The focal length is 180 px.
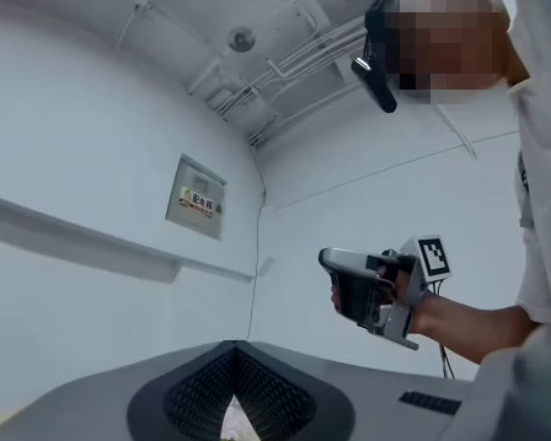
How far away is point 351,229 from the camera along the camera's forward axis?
4.570 feet

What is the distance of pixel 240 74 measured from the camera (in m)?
1.55

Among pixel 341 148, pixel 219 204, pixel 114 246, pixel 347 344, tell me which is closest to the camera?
pixel 114 246

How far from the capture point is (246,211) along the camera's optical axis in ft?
5.64

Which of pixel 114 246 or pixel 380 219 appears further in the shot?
pixel 380 219

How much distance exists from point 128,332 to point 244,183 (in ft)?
5.19

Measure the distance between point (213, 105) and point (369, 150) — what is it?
5.075 ft

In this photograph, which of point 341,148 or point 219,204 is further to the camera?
point 341,148

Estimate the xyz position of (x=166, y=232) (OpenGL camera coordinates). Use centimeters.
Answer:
(-64.8, -6.3, -98.4)

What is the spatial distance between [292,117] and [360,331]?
6.824ft

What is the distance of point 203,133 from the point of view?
1.55 meters

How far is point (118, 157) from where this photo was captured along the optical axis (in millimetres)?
838

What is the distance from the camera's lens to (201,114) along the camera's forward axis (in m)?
1.61

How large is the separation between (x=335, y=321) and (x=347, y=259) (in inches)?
45.85

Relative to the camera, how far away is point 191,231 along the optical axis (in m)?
1.14

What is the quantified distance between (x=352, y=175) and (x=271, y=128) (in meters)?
1.10

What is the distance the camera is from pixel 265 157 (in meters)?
2.21

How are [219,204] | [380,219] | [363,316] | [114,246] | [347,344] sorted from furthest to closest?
[219,204] → [380,219] → [347,344] → [114,246] → [363,316]

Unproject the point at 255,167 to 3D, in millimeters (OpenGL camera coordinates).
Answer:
(-218, 610, -2113)

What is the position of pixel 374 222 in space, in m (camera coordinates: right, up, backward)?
(0.711, -0.006, -1.316)

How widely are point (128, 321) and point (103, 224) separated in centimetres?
58.0

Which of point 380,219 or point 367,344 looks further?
point 380,219

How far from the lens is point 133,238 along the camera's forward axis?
2.617 feet
